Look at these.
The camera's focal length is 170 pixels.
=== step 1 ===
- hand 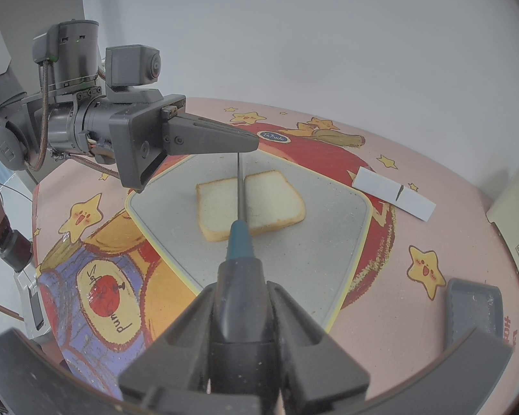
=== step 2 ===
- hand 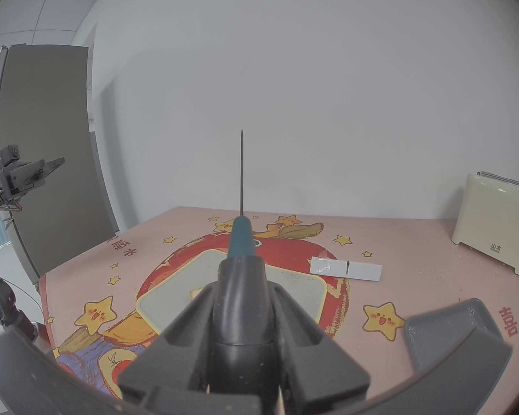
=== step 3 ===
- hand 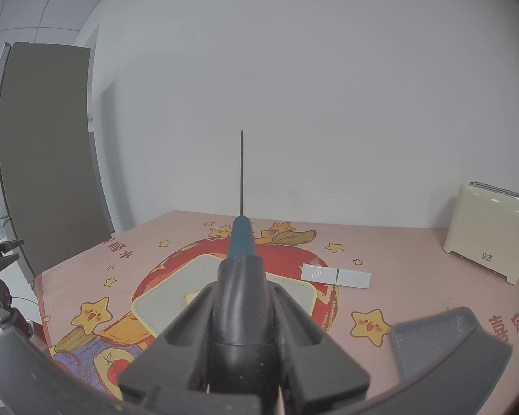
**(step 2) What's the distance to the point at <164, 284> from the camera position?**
Roughly 25.8 cm.

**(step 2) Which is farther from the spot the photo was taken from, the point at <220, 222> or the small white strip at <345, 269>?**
My answer is the point at <220, 222>.

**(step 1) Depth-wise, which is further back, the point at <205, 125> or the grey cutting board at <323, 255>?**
The grey cutting board at <323, 255> is farther.

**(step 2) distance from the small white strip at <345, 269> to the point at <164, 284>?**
It's about 31.2 cm.

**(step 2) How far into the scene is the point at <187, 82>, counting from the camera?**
The point at <187, 82> sits about 48.6 cm away.

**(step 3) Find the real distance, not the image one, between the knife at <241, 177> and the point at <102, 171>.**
117.7 cm

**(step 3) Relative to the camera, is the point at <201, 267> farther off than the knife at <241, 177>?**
no

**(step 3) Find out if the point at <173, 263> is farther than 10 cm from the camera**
yes

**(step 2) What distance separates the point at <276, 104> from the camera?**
42.6 cm, roughly.

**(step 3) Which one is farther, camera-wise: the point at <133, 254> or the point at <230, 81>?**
Probably the point at <230, 81>.

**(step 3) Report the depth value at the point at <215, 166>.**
Around 56.5 cm.

